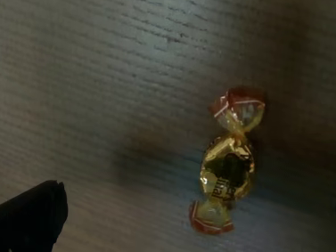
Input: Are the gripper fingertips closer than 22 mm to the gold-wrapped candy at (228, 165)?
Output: Yes
